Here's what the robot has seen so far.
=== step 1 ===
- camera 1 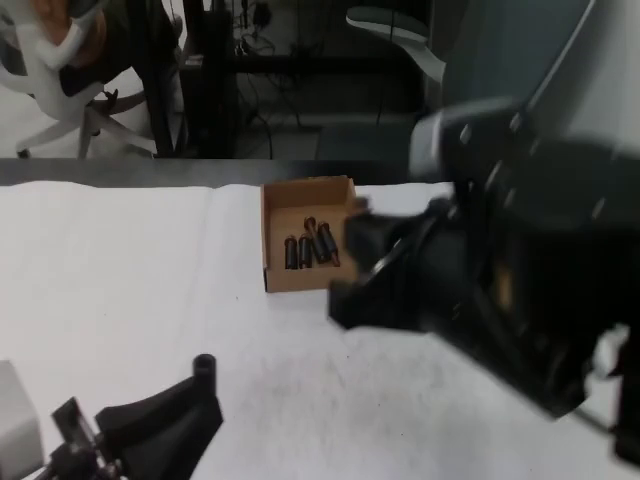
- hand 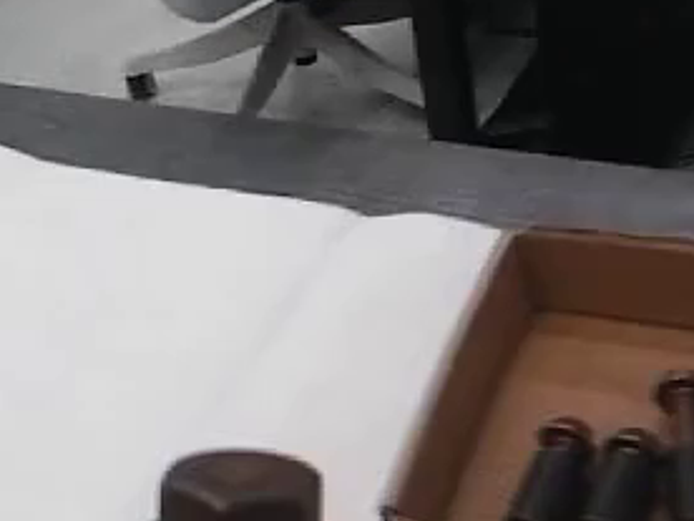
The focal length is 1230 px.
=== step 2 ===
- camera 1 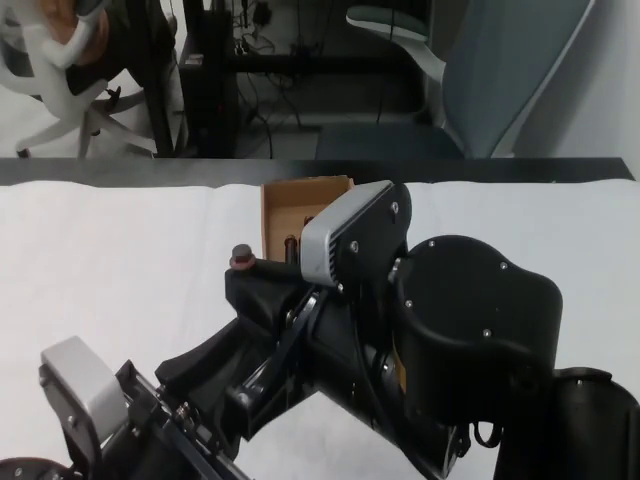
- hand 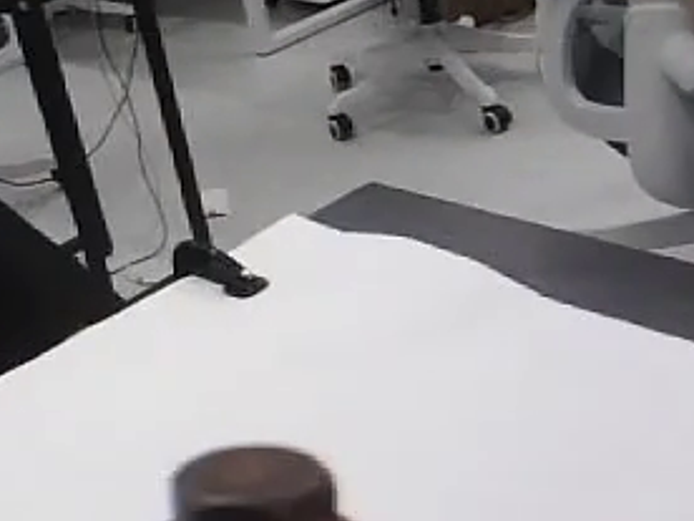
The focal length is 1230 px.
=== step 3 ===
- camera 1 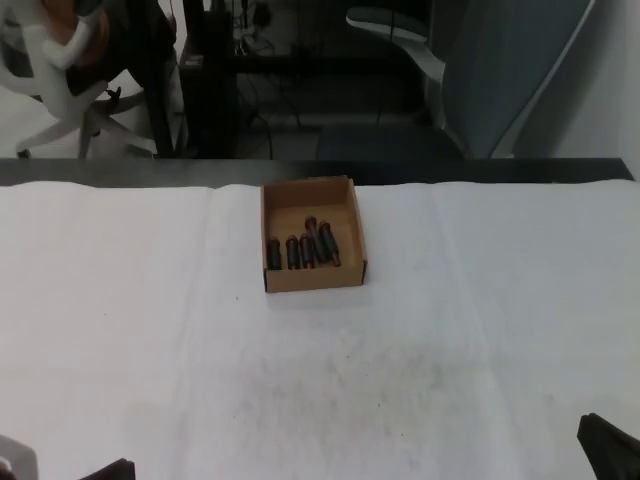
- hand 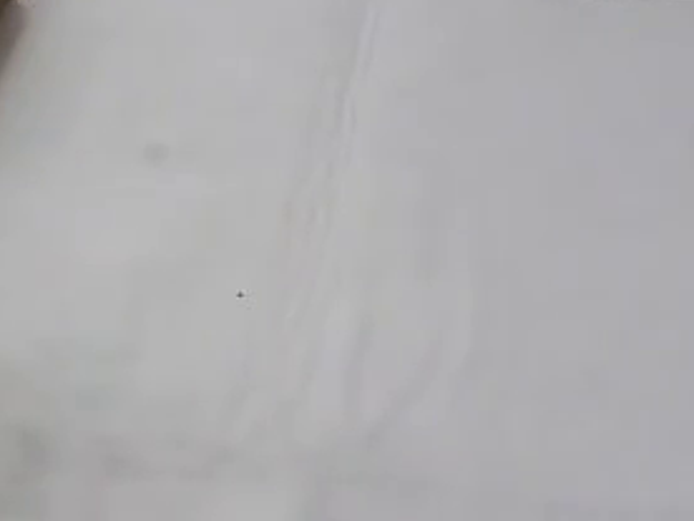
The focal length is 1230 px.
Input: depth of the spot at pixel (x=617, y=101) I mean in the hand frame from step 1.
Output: approximately 1736 mm
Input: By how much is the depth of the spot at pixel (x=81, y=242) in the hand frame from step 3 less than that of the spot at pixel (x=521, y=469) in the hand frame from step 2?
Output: 154 mm
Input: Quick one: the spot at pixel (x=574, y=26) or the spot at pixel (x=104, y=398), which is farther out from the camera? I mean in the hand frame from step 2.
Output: the spot at pixel (x=574, y=26)
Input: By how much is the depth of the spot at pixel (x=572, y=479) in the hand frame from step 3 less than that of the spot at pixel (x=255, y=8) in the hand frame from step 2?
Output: 3447 mm
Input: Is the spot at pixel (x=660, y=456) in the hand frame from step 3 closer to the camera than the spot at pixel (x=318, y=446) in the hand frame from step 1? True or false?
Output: true
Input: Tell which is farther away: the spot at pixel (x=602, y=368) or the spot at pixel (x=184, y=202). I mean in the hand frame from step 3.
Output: the spot at pixel (x=184, y=202)
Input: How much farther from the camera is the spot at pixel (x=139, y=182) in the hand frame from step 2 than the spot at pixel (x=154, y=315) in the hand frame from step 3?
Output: 2480 mm
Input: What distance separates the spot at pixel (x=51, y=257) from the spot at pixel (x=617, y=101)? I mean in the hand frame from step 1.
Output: approximately 1248 mm
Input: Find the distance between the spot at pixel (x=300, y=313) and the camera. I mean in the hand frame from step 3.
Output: approximately 364 mm
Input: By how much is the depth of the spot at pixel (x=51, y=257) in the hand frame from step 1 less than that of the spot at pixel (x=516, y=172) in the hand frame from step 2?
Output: 2016 mm
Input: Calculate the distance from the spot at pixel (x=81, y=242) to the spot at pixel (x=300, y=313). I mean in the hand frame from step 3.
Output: approximately 77 mm
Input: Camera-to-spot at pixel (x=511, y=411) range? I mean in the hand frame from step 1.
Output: approximately 488 mm
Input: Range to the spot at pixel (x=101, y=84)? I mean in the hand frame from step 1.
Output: approximately 2323 mm
